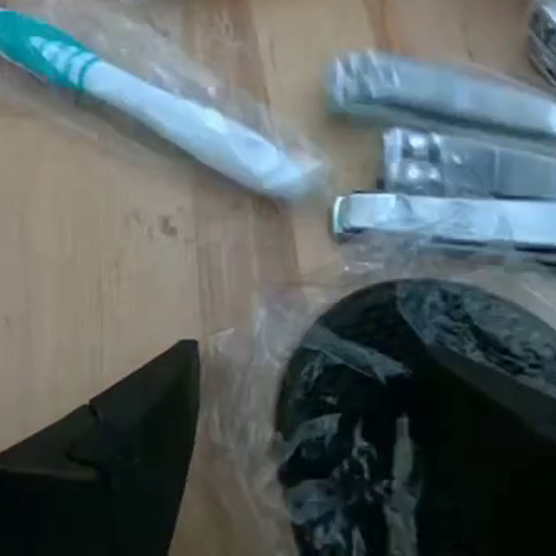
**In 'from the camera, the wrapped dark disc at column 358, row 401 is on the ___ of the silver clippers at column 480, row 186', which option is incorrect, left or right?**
right

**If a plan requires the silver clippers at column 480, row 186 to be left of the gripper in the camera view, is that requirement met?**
no

